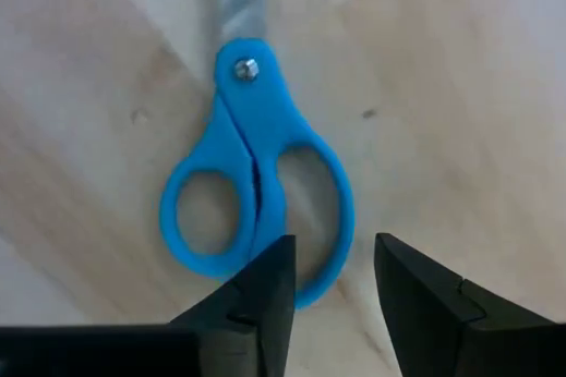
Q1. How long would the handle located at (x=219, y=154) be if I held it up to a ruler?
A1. Approximately 2.0 inches.

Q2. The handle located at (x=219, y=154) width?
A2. I'd estimate 1.0 inches.

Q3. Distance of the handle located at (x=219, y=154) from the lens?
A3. Maybe 4.1 inches.

